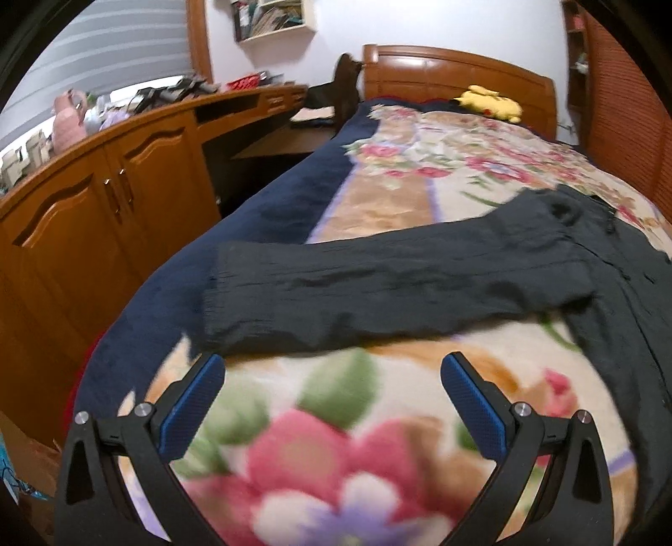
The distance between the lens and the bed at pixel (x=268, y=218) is 33 cm.
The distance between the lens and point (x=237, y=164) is 106 cm.
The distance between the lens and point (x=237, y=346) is 17 cm.
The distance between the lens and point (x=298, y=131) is 121 cm.
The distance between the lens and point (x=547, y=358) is 15 cm.
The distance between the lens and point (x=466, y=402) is 8 cm.
